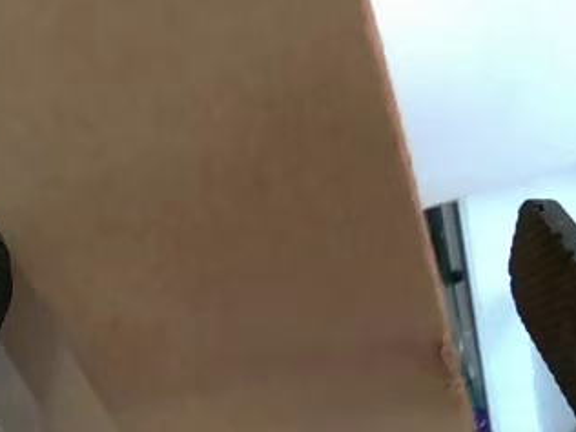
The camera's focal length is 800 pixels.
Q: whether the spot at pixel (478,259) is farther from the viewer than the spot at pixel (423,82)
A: Yes.
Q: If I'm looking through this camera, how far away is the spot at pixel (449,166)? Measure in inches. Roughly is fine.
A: 17
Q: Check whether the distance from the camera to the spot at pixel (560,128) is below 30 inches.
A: Yes.
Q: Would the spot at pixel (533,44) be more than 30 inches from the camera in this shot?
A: No.
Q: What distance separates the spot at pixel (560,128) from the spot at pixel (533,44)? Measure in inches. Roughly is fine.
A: 2
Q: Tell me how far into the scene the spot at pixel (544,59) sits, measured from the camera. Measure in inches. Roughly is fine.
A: 15
